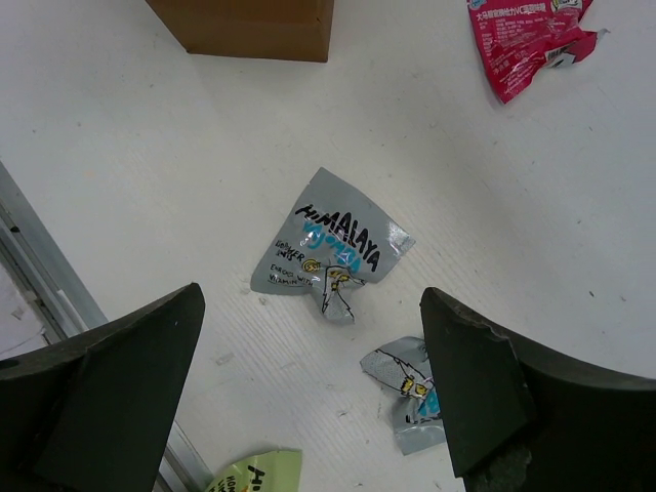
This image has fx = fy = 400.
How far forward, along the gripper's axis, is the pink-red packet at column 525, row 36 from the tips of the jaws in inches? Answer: ~8.4 inches.
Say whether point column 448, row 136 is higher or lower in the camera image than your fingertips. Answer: Higher.
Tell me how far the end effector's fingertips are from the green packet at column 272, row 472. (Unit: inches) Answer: ~7.7 inches.
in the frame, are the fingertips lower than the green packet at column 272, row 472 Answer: No.
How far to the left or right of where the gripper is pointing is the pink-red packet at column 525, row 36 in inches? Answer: 5.7 inches right.
